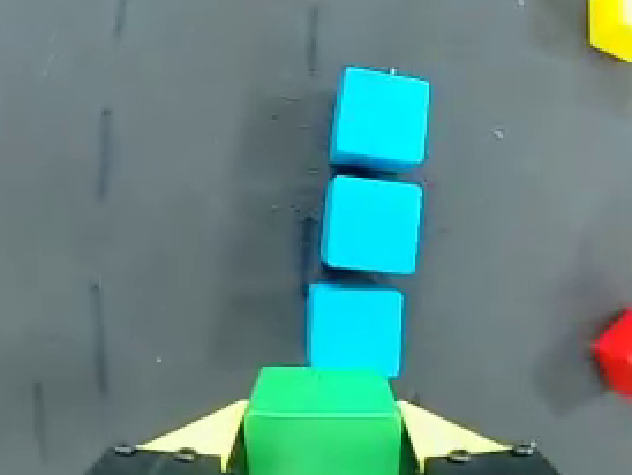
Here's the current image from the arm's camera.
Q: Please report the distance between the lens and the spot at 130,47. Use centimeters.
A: Depth: 18.4 centimeters.
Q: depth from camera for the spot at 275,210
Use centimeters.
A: 18.8 centimeters or so.
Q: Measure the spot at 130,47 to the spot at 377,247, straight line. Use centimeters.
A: I get 13.2 centimeters.
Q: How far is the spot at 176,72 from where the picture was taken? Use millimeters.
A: 185 millimeters, roughly.
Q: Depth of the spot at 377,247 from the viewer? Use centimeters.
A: 16.0 centimeters from the camera.
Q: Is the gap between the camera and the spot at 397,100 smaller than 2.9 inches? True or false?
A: false
